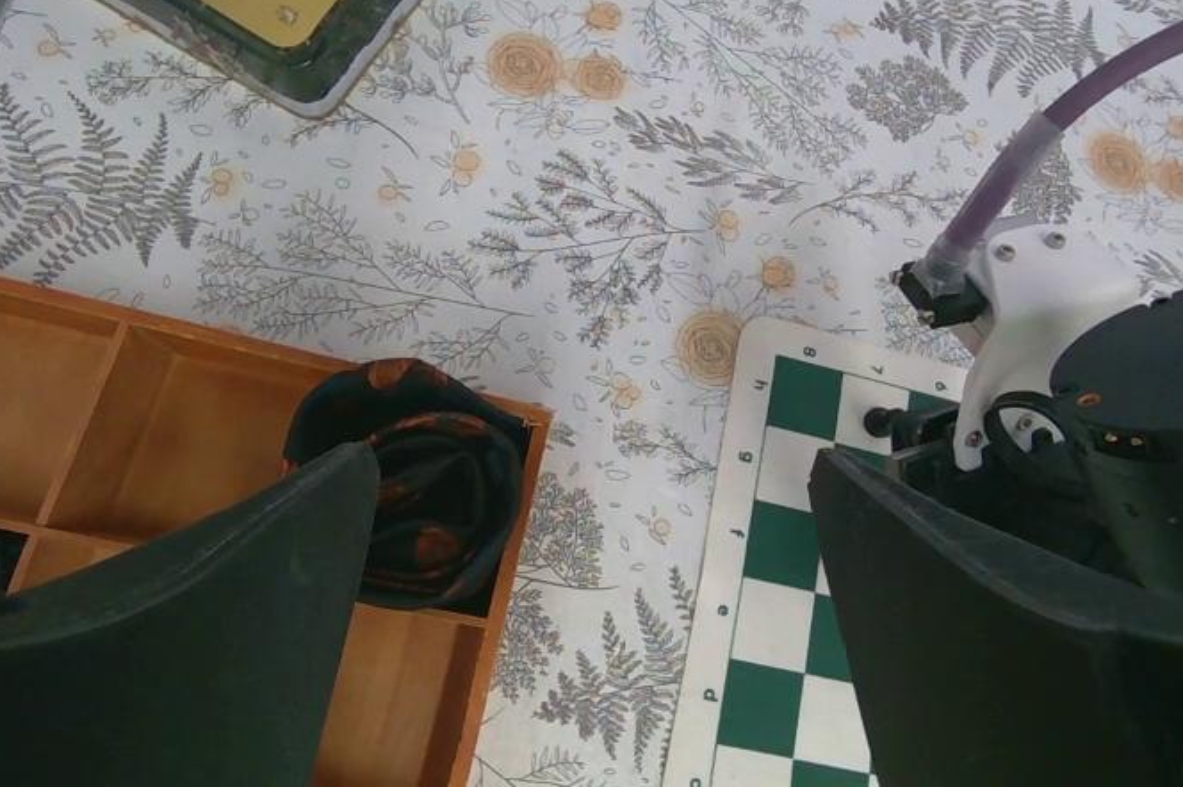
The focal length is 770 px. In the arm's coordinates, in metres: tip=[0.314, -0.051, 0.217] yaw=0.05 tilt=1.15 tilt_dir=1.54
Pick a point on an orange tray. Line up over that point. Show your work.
Orange tray: at (118, 415)
Spot straight below the gripper: (526, 530)
Gap right in the picture ≈ -0.167 m
Gap up in the picture ≈ 0.041 m
Picture right, in the arm's axes = (cos(yaw), sin(yaw)) = (cos(0.05), sin(0.05)) = (0.999, 0.050)
Picture up, in the arm's axes = (-sin(yaw), cos(yaw)) = (-0.050, 0.999)
Move = gap right * picture right + gap up * picture up = -0.167 * (0.999, 0.050) + 0.041 * (-0.050, 0.999) = (-0.169, 0.033) m
Goal = tip + move = (0.314, -0.051) + (-0.169, 0.033) = (0.145, -0.018) m
Distance to move = sqrt((-0.169)^2 + 0.033^2) = 0.172 m
Lined up before moving (within 0.02 m)? 0.172 >= 0.02, so no
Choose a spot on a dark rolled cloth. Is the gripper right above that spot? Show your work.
Dark rolled cloth: at (421, 469)
Spot straight below the gripper: (526, 530)
Gap right in the picture ≈ -0.045 m
Gap up in the picture ≈ 0.020 m
Picture right, in the arm's axes = (cos(yaw), sin(yaw)) = (cos(0.05), sin(0.05)) = (0.999, 0.050)
Picture up, in the arm's axes = (-sin(yaw), cos(yaw)) = (-0.050, 0.999)
Move = gap right * picture right + gap up * picture up = -0.045 * (0.999, 0.050) + 0.020 * (-0.050, 0.999) = (-0.046, 0.018) m
Goal = tip + move = (0.314, -0.051) + (-0.046, 0.018) = (0.268, -0.033) m
Distance to move = sqrt((-0.046)^2 + 0.018^2) = 0.049 m
Lined up (within 0.02 m)? 0.049 >= 0.02, so no
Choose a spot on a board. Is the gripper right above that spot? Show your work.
Board: at (777, 547)
Spot straight below the gripper: (526, 530)
Gap right in the picture ≈ 0.120 m
Gap up in the picture ≈ -0.007 m
Picture right, in the arm's axes = (cos(yaw), sin(yaw)) = (cos(0.05), sin(0.05)) = (0.999, 0.050)
Picture up, in the arm's axes = (-sin(yaw), cos(yaw)) = (-0.050, 0.999)
Move = gap right * picture right + gap up * picture up = 0.120 * (0.999, 0.050) + (-0.007) * (-0.050, 0.999) = (0.120, -0.001) m
Goal = tip + move = (0.314, -0.051) + (0.120, -0.001) = (0.434, -0.052) m
Distance to move = sqrt(0.120^2 + (-0.001)^2) = 0.120 m
Lined up (within 0.02 m)? 0.120 >= 0.02, so no
